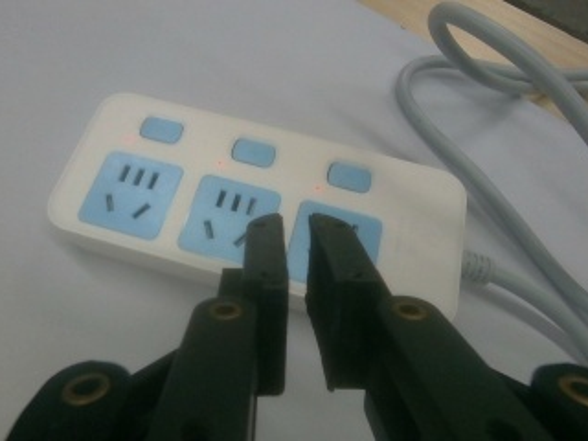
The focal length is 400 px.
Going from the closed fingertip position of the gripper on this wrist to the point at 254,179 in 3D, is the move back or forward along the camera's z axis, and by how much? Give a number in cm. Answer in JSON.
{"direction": "forward", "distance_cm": 5.5}

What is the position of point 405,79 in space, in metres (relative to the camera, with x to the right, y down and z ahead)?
(0.061, -0.078, 0.227)

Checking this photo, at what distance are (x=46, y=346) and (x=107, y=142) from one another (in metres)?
0.090

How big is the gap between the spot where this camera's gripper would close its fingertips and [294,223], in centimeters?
4.9

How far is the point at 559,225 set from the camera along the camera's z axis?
211 millimetres

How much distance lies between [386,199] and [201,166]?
0.260 feet

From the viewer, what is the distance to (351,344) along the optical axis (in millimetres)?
79

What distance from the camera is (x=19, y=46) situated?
0.712ft

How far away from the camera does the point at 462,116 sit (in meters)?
0.231

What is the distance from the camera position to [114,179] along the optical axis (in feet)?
0.525

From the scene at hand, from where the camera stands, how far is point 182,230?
0.155 m

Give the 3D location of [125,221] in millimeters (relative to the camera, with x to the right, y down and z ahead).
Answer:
(-67, 0, 154)

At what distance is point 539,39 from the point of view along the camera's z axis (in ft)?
0.934

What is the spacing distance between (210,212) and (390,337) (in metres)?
0.107

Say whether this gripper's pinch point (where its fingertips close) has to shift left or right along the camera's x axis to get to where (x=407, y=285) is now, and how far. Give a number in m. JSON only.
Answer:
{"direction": "right", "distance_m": 0.044}

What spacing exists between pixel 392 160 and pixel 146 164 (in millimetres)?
106

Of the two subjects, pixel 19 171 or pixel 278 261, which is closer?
pixel 278 261

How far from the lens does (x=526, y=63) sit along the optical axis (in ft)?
0.497

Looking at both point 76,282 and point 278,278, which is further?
point 76,282

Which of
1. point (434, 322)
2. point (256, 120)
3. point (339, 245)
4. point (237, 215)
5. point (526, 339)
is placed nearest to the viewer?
point (434, 322)

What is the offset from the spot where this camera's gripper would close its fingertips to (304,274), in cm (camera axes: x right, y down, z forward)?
(0.4, 1.4, 4.1)

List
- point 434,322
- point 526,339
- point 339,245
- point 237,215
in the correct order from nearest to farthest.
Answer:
point 434,322, point 339,245, point 237,215, point 526,339

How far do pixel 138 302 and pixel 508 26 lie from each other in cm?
29.5

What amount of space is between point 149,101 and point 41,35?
10.9 cm

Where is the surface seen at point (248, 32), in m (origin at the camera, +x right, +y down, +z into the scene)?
(-0.027, -0.114, 0.239)

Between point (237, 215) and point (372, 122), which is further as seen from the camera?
point (372, 122)

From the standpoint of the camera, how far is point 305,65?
234 millimetres
